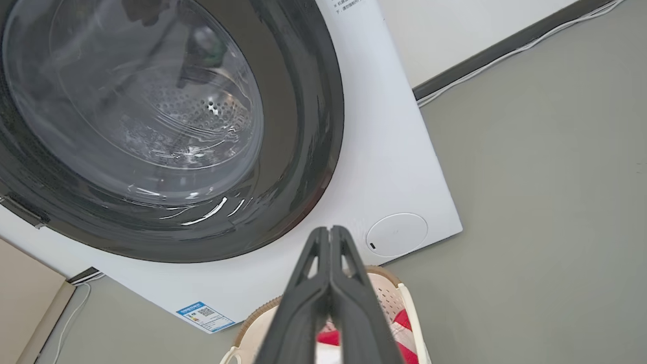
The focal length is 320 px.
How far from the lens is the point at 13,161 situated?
0.411 m

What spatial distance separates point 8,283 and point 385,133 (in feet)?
5.227

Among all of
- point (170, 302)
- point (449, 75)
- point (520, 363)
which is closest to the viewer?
point (520, 363)

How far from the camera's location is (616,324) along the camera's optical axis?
0.384m

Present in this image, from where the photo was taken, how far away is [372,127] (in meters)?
0.456

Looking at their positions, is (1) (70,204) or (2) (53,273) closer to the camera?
(1) (70,204)

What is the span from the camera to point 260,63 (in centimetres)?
36.5

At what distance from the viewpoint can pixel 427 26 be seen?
0.959 metres

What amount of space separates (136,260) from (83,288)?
1.199 metres

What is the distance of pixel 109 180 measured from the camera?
0.478 meters

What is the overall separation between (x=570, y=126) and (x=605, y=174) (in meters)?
0.159

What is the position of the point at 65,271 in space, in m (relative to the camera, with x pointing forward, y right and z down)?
(1.362, -1.159, 0.397)

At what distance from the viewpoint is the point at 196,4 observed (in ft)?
1.147

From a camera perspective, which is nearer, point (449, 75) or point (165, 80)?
point (165, 80)

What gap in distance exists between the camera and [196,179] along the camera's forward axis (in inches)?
19.02

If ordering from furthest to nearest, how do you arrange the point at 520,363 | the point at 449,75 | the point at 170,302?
the point at 449,75 → the point at 170,302 → the point at 520,363

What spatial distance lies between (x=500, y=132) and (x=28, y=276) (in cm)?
180.8

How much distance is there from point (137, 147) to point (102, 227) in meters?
0.139

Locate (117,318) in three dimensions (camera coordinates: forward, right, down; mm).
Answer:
(1040, -709, 470)

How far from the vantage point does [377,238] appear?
23.27 inches

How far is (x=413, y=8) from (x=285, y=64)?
2.407 ft

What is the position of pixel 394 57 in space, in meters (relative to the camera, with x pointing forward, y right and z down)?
(0.403, 0.087, -0.154)

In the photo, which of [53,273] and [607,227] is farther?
[53,273]
